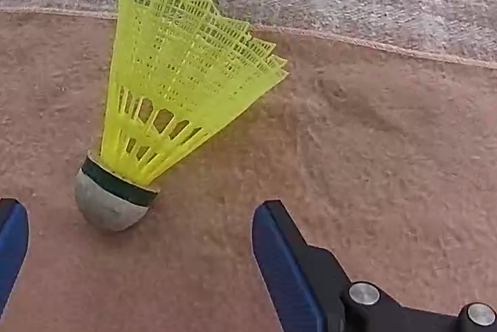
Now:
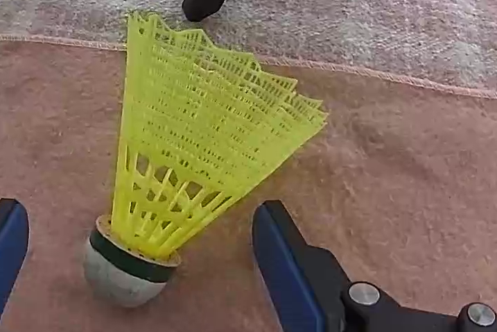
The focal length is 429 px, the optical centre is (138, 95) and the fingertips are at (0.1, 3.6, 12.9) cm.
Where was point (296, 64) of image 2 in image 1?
[269, 29]
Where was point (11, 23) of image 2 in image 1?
out of view
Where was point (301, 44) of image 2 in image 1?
[275, 13]
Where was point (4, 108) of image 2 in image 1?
[15, 69]
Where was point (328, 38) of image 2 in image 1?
[300, 9]
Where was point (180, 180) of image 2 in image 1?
[160, 119]
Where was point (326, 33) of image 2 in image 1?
[298, 5]
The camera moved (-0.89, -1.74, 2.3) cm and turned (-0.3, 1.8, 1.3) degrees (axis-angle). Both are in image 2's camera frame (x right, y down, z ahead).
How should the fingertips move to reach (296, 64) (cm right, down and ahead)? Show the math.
In image 1: (269, 29)
Lens distortion: small
Without the rotation = (269, 29) rotated by (0.3, -1.8, -1.3) degrees = (253, 25)
Disparity in x = 253 - 296 = -43 px
Pixels from centre = 253 - 138 = 115 px
Depth = (focal length × move right - pixels from centre × move ahead) / disparity = (429 × (-0.89) - 115 × 2.3) / (-43) = (-381.81 - 264.5) / (-43) = -646.31 / (-43) = 15.0 cm
Right of the camera ≈ 5.8 cm
Down from the camera ≈ -1.1 cm
From the fingertips = (right, down, depth) - fingertips = (5.8, -1.1, 15.0) - (0.1, 3.6, 12.9) = (5.7, -4.7, 2.1) cm
Between the fingers? no
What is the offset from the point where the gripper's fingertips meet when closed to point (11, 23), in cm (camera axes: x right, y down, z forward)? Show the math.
In image 1: out of view, so can't triangulate
Estimated depth ≈ 19.6 cm
Right of the camera ≈ -6.0 cm
Down from the camera ≈ -3.4 cm
From the fingertips = (right, down, depth) - fingertips = (-6.0, -3.4, 19.6) - (0.1, 3.6, 12.9) = (-6.1, -7.0, 6.7) cm
Between the fingers? no
